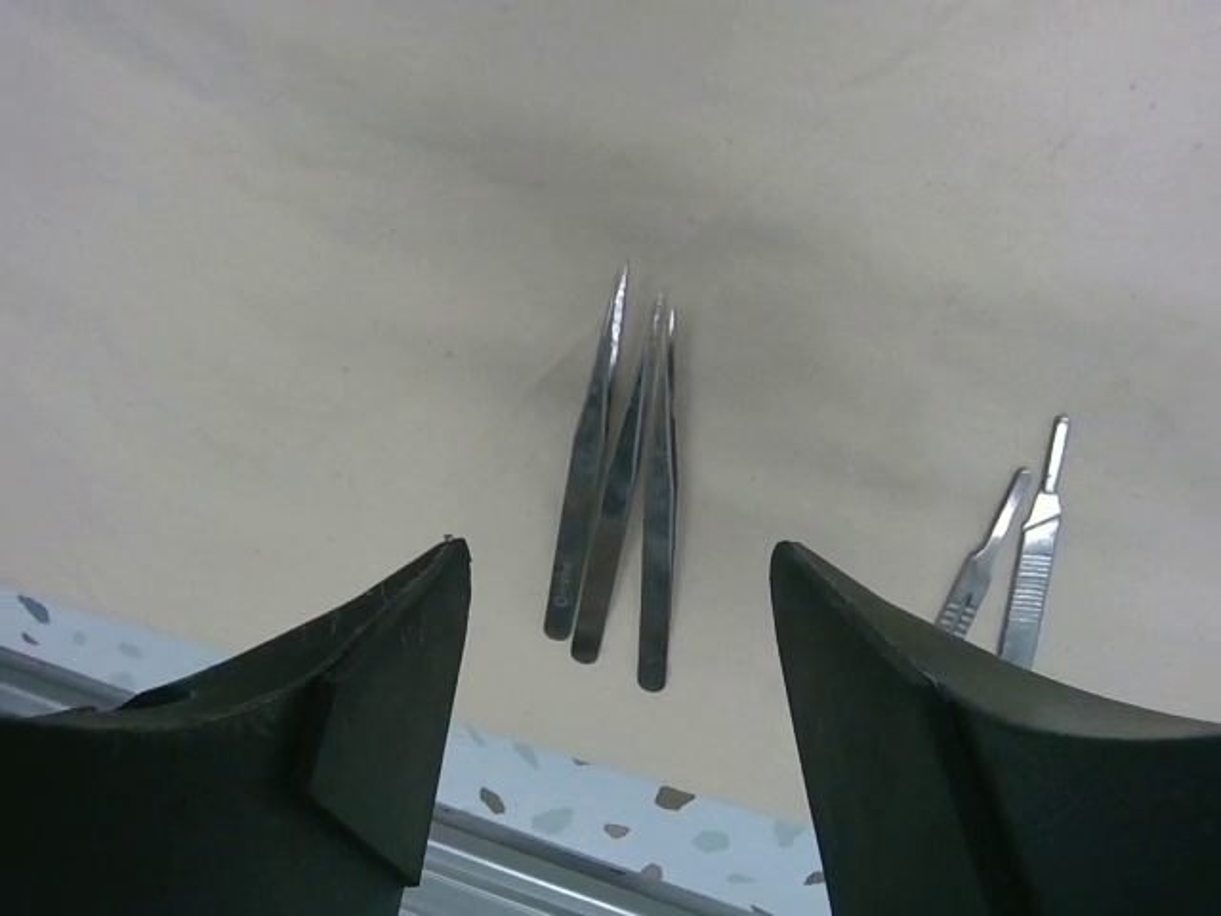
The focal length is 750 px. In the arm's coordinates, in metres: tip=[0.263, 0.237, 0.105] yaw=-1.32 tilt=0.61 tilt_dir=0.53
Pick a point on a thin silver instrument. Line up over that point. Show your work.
Thin silver instrument: pixel (1033, 577)
Going straight down, the gripper lands at: (675, 449)
Error right in the picture ≈ 0.108 m
Error up in the picture ≈ -0.036 m
Picture right, in the arm's axes = (cos(yaw), sin(yaw)) = (cos(-1.32), sin(-1.32)) = (0.248, -0.969)
Picture up, in the arm's axes = (-sin(yaw), cos(yaw)) = (0.969, 0.248)
Move = error right × picture right + error up × picture up = 0.108 × (0.248, -0.969) + (-0.036) × (0.969, 0.248) = (-0.008, -0.114) m
Target = tip + move = (0.263, 0.237) + (-0.008, -0.114) = (0.255, 0.123) m
Length of the move = √((-0.008)² + (-0.114)²) = 0.114 m
Lined up to begin with (within 0.02 m)? 0.114 ≥ 0.02, so no
